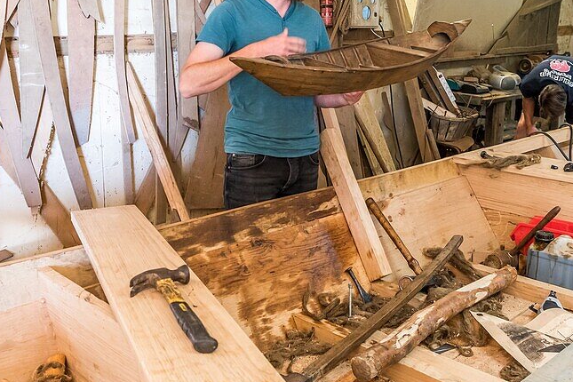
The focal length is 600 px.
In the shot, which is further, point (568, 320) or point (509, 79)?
point (509, 79)

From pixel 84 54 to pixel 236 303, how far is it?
1683mm

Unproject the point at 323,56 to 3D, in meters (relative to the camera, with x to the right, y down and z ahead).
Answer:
(0.14, -0.50, 2.21)

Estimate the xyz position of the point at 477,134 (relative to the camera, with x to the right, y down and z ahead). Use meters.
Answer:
(1.65, -0.49, 5.16)

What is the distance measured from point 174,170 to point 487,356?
2.09 metres

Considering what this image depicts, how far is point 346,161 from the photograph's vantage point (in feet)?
7.13

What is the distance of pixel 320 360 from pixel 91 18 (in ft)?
6.91

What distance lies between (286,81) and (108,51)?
1634 millimetres

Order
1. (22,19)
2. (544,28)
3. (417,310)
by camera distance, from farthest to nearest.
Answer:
(544,28) > (22,19) > (417,310)

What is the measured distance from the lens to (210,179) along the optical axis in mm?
3376

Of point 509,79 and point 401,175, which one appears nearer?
point 401,175

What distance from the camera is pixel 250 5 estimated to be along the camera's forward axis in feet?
6.92

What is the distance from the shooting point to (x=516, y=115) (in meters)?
5.83

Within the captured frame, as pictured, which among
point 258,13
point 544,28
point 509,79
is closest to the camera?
point 258,13

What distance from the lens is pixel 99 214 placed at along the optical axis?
1700 mm

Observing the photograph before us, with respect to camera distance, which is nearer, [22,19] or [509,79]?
[22,19]

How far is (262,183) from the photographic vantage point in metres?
2.24

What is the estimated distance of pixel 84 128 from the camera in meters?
2.96

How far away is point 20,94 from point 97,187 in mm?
622

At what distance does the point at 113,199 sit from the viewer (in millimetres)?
3162

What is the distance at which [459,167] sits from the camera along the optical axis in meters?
2.47

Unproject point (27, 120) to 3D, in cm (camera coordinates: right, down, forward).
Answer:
(-120, -33, 275)

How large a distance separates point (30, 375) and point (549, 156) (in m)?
2.23
